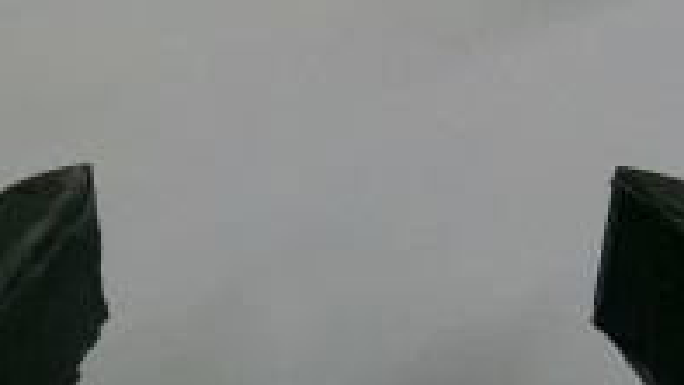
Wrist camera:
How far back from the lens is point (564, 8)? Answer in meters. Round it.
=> That's 0.27 meters.
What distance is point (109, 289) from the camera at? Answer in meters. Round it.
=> About 0.19 meters.
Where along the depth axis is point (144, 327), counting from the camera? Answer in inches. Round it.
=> It's 7 inches away.
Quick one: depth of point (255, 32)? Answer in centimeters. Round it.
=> 26 centimeters.
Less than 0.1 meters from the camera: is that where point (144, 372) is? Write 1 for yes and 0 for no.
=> 0
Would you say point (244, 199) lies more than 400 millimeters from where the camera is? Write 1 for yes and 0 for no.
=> 0
